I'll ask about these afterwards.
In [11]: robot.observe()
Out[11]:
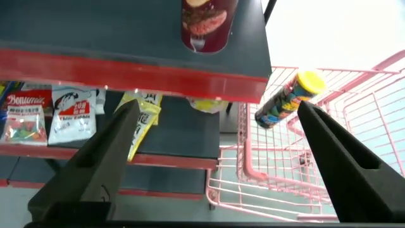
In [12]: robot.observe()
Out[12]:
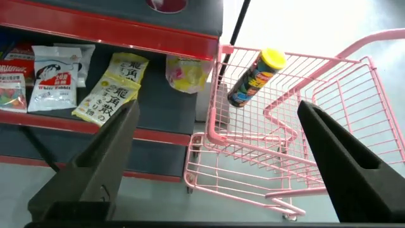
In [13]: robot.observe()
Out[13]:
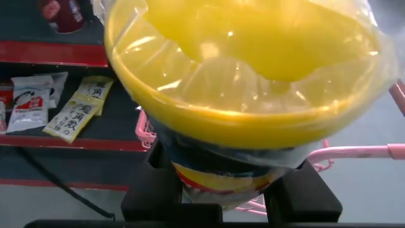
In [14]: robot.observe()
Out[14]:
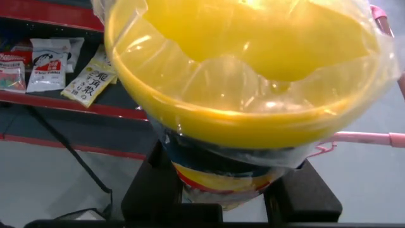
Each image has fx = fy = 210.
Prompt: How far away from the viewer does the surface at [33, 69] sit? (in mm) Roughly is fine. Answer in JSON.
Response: {"value_mm": 792}

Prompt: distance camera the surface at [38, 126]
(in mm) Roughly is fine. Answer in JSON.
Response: {"value_mm": 1137}

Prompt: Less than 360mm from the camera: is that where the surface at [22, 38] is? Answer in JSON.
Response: {"value": false}

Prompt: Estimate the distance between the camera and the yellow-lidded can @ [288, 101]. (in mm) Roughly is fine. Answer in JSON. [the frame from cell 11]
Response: {"value_mm": 488}

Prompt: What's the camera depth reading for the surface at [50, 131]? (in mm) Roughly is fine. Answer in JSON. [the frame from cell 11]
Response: {"value_mm": 615}

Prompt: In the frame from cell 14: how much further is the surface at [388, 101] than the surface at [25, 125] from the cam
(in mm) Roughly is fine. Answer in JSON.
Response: {"value_mm": 500}

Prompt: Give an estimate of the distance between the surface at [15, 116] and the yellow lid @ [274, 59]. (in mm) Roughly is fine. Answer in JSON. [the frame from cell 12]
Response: {"value_mm": 763}

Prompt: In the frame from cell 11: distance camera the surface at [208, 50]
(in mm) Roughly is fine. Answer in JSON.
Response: {"value_mm": 267}

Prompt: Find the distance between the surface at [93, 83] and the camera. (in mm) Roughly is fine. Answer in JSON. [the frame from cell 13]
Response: {"value_mm": 854}

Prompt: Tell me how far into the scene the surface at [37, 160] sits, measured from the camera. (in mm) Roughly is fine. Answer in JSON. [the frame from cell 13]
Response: {"value_mm": 1103}

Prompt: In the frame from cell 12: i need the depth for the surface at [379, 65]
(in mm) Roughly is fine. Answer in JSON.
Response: {"value_mm": 1912}

